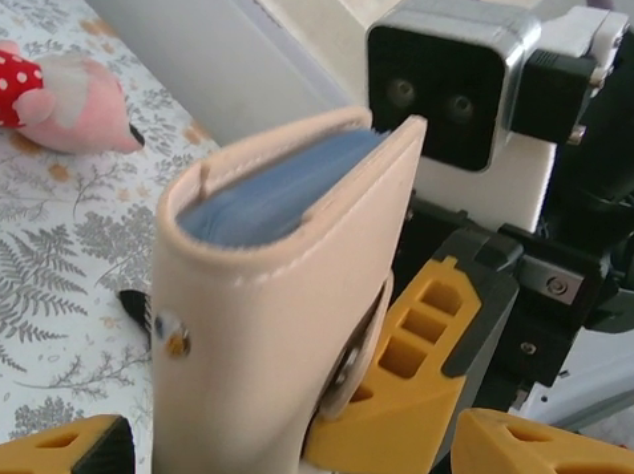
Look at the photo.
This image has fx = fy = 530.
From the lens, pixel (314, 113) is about 78.9 cm away.
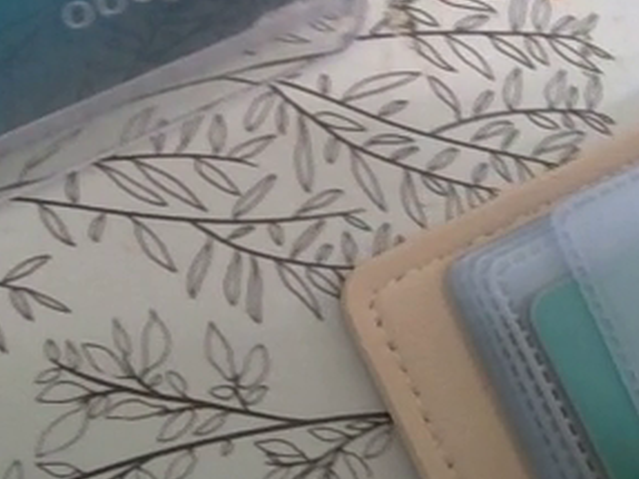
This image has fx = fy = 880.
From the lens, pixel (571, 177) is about 11.4 cm away.
